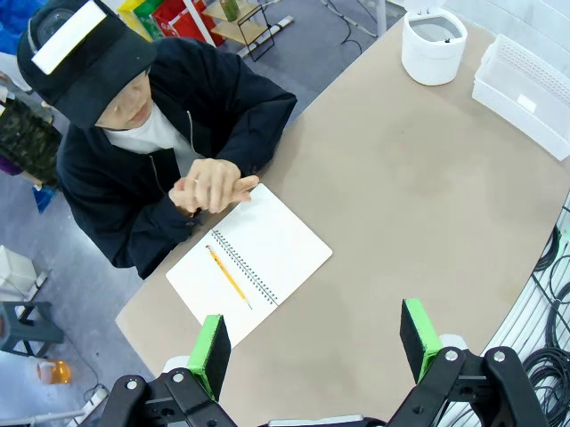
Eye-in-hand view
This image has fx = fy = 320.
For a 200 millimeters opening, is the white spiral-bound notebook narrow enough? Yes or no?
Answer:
no
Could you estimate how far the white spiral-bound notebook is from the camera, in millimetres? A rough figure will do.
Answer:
From the viewpoint of this photo, the white spiral-bound notebook is 619 millimeters away.
